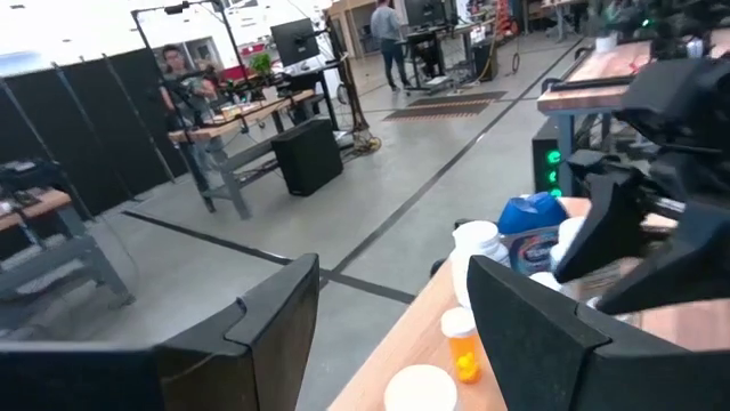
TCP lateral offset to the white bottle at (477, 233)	Right 9.3 cm
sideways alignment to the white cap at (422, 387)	Right 2.5 cm
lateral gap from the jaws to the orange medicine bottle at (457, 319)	Right 6.1 cm
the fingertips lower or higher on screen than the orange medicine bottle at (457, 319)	Higher
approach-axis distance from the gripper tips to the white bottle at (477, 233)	22.5 cm
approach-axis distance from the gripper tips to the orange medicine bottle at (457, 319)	14.9 cm
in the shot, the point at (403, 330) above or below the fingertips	Below
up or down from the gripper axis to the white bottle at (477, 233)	Down
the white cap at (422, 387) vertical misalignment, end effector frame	Down 13.3 cm
